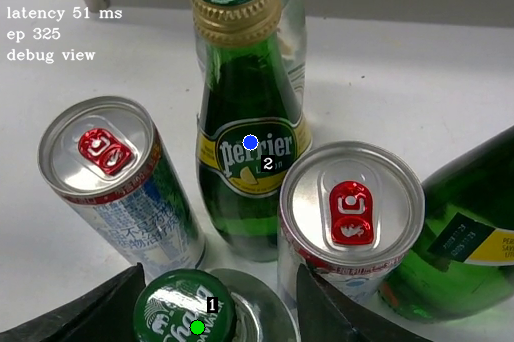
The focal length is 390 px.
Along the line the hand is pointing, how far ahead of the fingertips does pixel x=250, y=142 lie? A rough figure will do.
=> 52 mm
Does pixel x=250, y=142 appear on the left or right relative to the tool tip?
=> right
